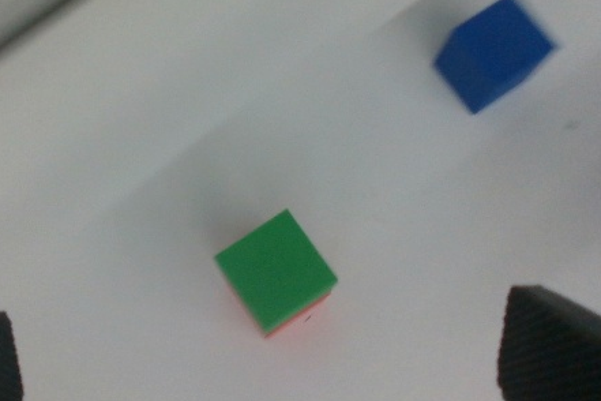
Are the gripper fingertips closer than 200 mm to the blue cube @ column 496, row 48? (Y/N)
N
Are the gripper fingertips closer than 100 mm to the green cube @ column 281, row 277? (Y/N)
N
